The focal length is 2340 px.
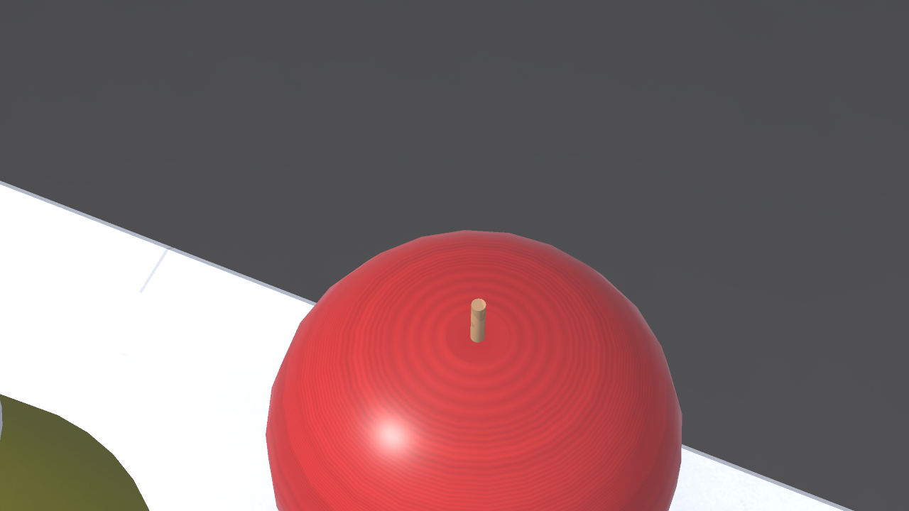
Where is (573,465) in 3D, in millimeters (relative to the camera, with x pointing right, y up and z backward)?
(20, -36, -401)

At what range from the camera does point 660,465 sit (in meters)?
0.416

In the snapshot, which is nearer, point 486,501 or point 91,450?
point 91,450

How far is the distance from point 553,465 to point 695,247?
953 mm

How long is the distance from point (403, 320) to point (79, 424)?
9.8cm

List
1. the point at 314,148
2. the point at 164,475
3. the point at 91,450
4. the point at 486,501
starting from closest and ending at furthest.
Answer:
the point at 91,450, the point at 486,501, the point at 164,475, the point at 314,148

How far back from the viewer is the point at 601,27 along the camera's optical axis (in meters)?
1.435

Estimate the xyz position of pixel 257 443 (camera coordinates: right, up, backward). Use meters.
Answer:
(-0.040, -0.038, -0.475)

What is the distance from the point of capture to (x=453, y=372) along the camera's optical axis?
1.320 feet

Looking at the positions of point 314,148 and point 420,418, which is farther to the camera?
point 314,148

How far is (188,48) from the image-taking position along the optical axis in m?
1.422

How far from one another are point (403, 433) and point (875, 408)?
91.9 centimetres

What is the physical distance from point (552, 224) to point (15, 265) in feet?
2.846

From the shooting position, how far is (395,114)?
4.579ft

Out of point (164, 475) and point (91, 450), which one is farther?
point (164, 475)

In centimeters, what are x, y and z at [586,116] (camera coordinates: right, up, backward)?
(7.9, 8.3, -139.6)

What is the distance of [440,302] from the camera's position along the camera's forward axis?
0.411 metres

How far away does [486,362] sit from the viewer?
40.3 centimetres

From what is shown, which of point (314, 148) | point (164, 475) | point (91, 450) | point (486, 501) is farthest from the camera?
point (314, 148)

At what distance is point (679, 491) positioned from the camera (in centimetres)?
46.9

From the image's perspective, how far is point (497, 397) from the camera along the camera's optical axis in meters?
0.401

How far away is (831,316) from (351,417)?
94.3cm

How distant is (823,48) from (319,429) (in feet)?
3.477
